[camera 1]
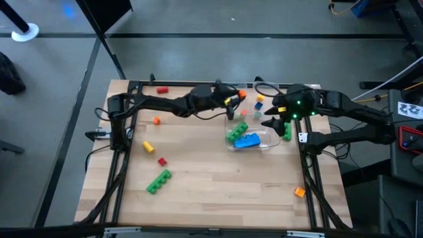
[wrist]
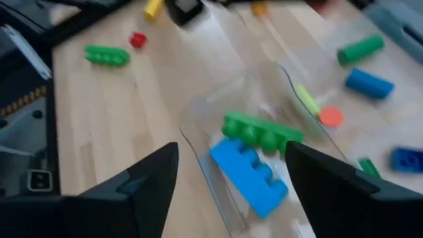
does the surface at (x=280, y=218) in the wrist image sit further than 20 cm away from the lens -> yes
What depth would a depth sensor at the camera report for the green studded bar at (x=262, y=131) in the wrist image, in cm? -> 33.6 cm
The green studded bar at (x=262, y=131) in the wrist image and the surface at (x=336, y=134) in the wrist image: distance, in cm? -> 12.2 cm
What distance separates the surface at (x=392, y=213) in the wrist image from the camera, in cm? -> 5.1 cm
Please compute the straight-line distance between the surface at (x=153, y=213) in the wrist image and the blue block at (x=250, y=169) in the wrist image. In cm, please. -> 27.2 cm
